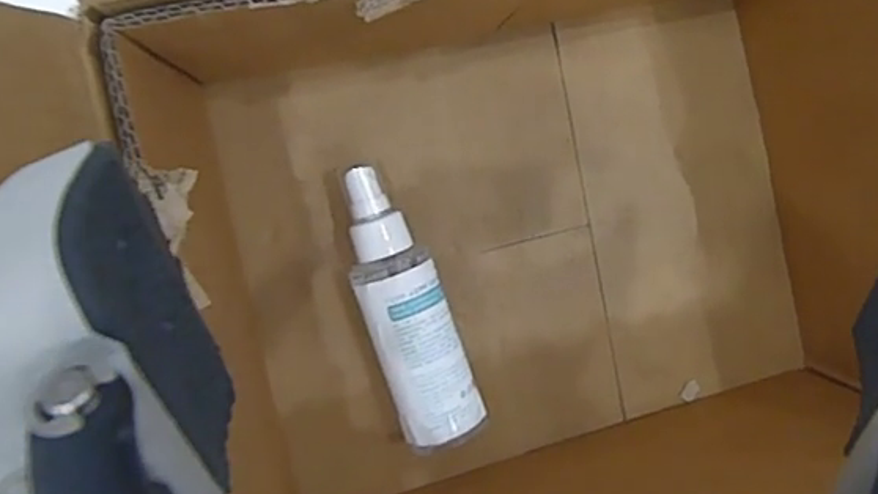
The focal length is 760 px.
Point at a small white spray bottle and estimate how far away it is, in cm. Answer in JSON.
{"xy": [397, 287], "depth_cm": 34.4}
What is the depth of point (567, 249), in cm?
40.1
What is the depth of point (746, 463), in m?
0.340
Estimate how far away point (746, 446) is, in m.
0.357
